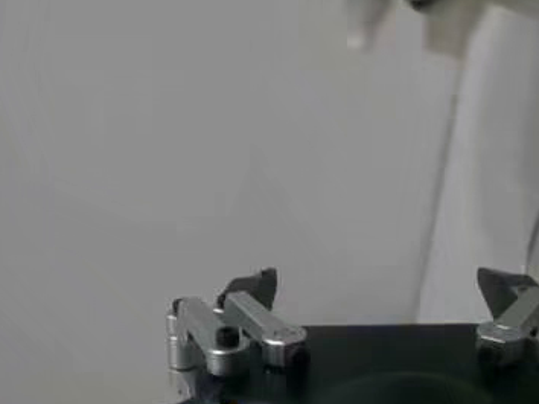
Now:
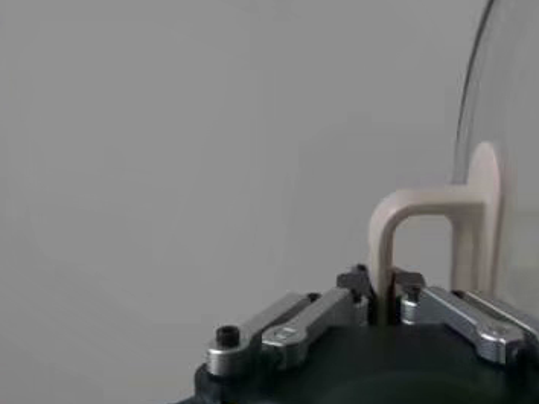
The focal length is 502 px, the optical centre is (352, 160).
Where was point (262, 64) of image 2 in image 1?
out of view
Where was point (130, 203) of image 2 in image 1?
out of view
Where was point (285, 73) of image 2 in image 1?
out of view
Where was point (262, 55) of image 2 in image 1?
out of view
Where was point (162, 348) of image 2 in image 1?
out of view
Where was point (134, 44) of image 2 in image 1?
out of view
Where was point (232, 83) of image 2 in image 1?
out of view
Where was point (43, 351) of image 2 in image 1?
out of view
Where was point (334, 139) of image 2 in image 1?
out of view
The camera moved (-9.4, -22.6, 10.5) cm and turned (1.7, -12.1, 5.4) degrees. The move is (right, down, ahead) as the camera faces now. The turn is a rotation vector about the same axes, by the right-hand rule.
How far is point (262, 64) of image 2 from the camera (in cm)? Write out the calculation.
Match in image 1: out of view, so can't triangulate
Estimated depth ≈ 54.9 cm
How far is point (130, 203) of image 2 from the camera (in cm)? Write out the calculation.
Match in image 1: out of view, so can't triangulate
Estimated depth ≈ 58.8 cm
